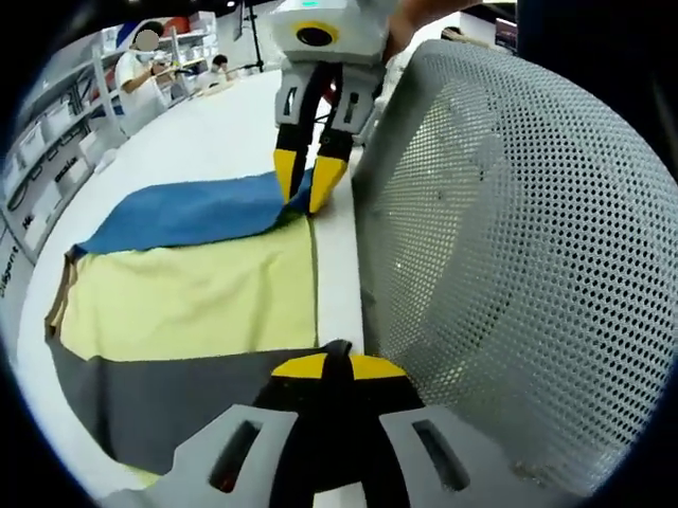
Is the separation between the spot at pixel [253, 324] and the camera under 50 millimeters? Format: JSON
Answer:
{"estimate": false}
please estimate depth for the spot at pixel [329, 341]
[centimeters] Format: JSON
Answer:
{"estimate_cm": 12.8}
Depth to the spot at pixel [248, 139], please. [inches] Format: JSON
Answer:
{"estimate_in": 12.2}
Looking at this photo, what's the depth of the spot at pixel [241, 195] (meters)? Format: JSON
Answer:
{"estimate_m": 0.208}
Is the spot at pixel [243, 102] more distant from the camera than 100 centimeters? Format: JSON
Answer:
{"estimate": false}
